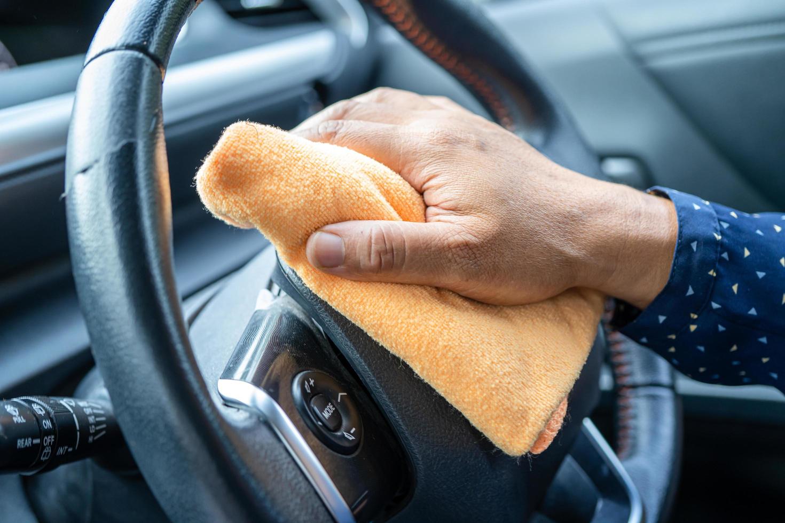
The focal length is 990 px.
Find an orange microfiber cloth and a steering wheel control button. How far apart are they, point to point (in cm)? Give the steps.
Orange microfiber cloth: pixel (400, 316), depth ≈ 41.4 cm
Steering wheel control button: pixel (328, 411), depth ≈ 43.8 cm
Offset in the image plane ≈ 5.4 cm
Depth offset = 43.8 - 41.4 = 2.4 cm
Straight-line distance = √(offset in the image plane² + depth offset²) = √(5.4² + 2.4²) = 5.9 cm
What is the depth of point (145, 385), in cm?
35.2
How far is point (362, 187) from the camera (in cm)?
42.5
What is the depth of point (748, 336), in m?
0.54
